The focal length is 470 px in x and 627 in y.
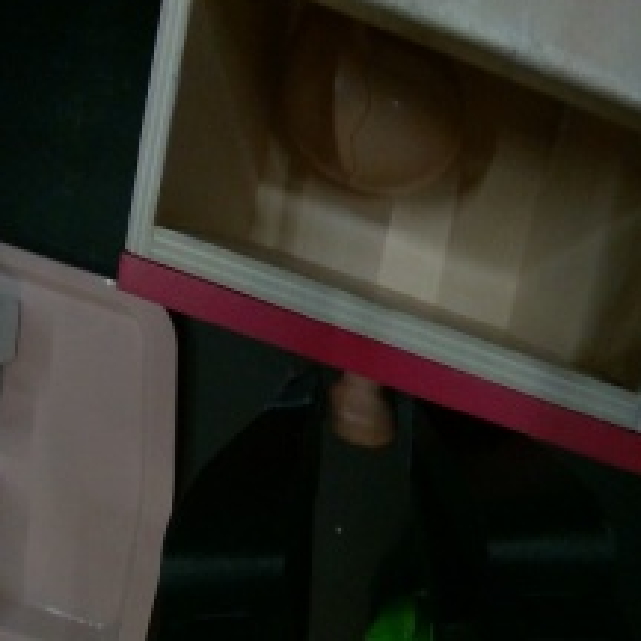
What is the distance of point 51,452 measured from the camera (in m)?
0.21

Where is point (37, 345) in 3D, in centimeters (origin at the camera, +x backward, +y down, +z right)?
(-20.6, 0.8, -12.5)

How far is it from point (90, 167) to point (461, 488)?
0.18m

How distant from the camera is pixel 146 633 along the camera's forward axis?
209mm

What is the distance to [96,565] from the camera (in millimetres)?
216

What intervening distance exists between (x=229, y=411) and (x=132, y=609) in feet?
0.27

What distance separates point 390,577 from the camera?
207 millimetres

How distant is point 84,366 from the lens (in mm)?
205

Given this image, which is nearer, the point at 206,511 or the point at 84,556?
the point at 206,511

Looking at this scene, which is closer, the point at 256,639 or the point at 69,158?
the point at 256,639

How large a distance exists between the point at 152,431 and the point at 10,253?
0.08m

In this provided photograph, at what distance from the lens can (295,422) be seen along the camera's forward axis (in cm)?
10.8

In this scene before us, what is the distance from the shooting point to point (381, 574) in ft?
0.68

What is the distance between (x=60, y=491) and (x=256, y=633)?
0.603 feet

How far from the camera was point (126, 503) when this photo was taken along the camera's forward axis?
0.21 m

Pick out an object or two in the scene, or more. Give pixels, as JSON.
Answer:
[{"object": "open tray", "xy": [422, 212]}, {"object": "small peach knob", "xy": [363, 411]}]

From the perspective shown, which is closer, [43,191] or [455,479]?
[455,479]

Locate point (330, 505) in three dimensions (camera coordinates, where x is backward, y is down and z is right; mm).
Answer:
(-206, 62, 5)
